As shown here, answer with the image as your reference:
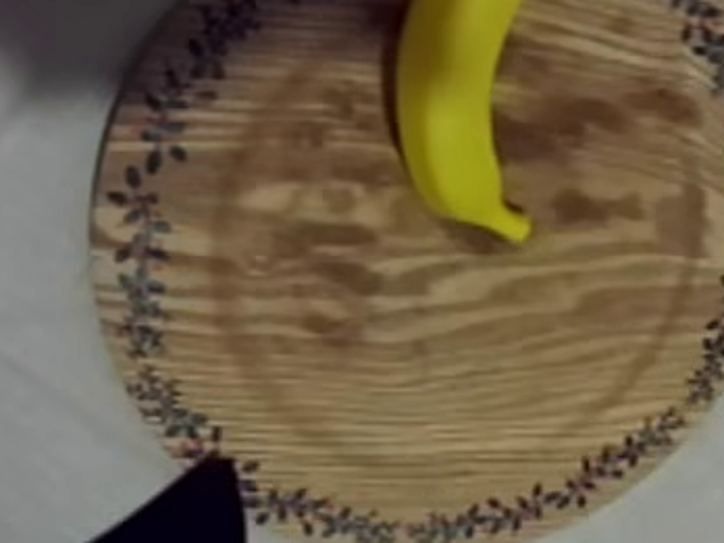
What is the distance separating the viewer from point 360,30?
0.296 meters

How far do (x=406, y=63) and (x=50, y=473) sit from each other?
0.237m

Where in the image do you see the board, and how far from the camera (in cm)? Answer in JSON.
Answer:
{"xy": [415, 346], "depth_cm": 34.4}

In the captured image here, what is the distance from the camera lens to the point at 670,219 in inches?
13.61

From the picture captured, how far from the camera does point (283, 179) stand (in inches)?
12.32

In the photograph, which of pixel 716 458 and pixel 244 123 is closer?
pixel 244 123

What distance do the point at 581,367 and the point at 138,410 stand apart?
19.9 cm

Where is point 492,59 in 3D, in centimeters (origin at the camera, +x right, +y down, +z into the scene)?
(4.6, -7.7, 28.4)

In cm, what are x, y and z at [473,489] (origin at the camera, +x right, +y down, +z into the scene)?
(5.0, 10.3, 36.5)

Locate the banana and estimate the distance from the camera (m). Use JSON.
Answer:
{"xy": [467, 55], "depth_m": 0.278}

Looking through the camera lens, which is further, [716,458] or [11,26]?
[716,458]

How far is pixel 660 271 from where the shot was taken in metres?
0.351

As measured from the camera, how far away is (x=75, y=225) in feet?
1.017

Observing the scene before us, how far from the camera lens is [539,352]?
0.355m

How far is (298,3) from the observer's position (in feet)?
0.945

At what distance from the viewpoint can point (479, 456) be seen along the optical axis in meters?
0.362

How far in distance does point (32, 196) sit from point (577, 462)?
27.4cm

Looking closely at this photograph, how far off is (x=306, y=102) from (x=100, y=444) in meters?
0.174
